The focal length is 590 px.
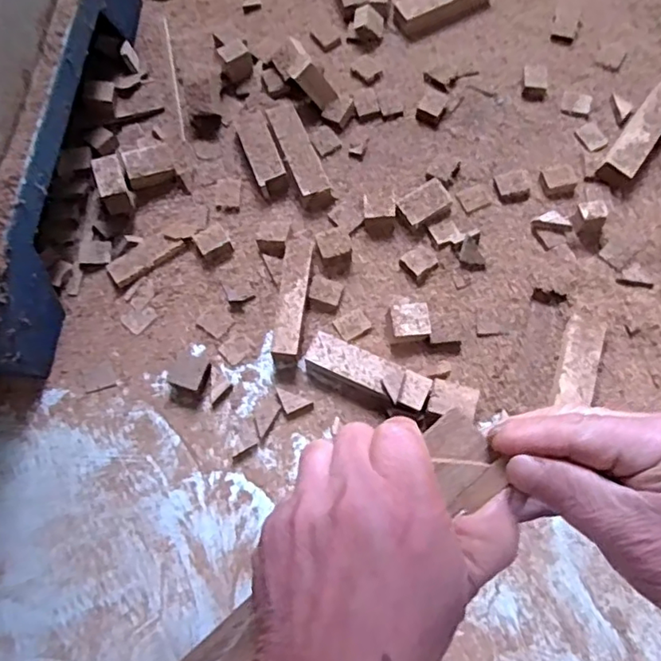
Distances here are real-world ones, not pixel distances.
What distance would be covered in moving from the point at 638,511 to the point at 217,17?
2.635ft

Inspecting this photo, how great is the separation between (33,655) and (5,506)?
14.5 cm

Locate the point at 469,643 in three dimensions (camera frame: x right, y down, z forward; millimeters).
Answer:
(133, 300, 565)

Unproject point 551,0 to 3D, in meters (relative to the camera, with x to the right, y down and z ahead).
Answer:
(0.302, -0.452, 0.807)

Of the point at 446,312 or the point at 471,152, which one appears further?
the point at 471,152

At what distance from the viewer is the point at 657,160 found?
0.728m

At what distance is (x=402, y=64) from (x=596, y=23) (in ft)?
0.916

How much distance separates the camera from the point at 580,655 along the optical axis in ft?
1.828

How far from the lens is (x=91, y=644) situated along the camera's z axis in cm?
56.3

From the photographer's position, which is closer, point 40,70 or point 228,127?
point 40,70

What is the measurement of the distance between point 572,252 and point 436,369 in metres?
0.219

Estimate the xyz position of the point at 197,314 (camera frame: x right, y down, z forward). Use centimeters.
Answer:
(-15.0, -1.8, 66.8)

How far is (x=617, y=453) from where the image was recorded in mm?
233

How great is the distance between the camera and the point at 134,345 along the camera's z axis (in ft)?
2.150

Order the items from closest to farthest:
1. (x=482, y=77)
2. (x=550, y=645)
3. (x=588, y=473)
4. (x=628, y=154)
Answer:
1. (x=588, y=473)
2. (x=550, y=645)
3. (x=628, y=154)
4. (x=482, y=77)

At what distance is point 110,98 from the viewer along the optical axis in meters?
0.715

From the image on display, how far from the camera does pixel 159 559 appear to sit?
1.923ft

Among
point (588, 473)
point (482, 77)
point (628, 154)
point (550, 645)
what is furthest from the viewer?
point (482, 77)

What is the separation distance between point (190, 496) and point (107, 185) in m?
0.350

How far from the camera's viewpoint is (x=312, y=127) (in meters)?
0.740

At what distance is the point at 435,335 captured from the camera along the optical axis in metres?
0.642

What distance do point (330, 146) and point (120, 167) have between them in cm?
25.0
